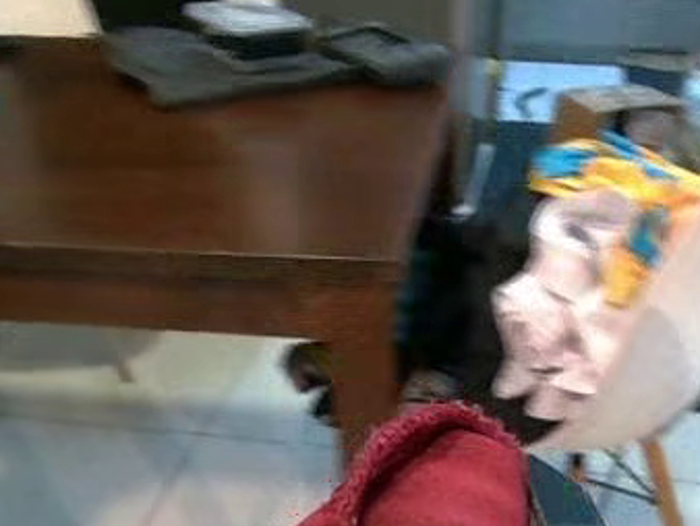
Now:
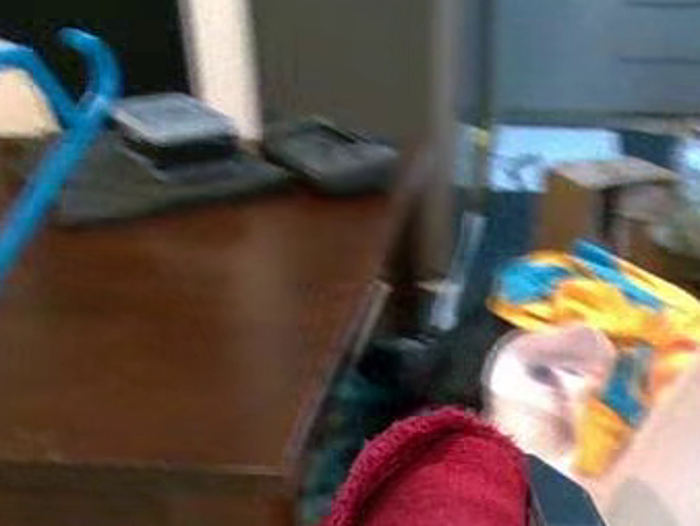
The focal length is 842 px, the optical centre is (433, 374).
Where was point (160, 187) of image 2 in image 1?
[238, 75]
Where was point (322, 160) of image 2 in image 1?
[381, 55]
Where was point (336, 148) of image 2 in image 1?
[391, 45]
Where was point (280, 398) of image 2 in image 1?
[373, 228]
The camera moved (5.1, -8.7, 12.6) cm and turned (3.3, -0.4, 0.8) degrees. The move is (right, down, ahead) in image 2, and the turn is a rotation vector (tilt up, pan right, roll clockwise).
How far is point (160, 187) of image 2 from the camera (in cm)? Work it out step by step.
Match in image 1: (238, 75)
Lens distortion: small
Corrected for the turn = (238, 75) rotated by (-3.3, 0.4, -0.8) degrees = (244, 132)
Parallax in x = 244 - 160 = 84 px
Pixels from centre = 244 - 433 = -189 px
Depth = (focal length * move right - pixels from centre * move ahead) / parallax = (842 * 5.1 - (-189) * 12.6) / 84 = (4294.2 - (-2381.4)) / 84 = 6675.6 / 84 = 79.5 cm
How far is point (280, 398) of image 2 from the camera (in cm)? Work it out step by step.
Match in image 1: (373, 228)
Lens distortion: small
Corrected for the turn = (373, 228) rotated by (-3.3, 0.4, -0.8) degrees = (378, 278)
Parallax in y = 278 - 398 = -120 px
Pixels from centre = 278 - 374 = -96 px
Depth = (focal length * move down - pixels from centre * move ahead) / parallax = (842 * (-8.7) - (-96) * 12.6) / (-120) = (-7325.4 - (-1209.6)) / (-120) = -6115.8 / (-120) = 51.0 cm
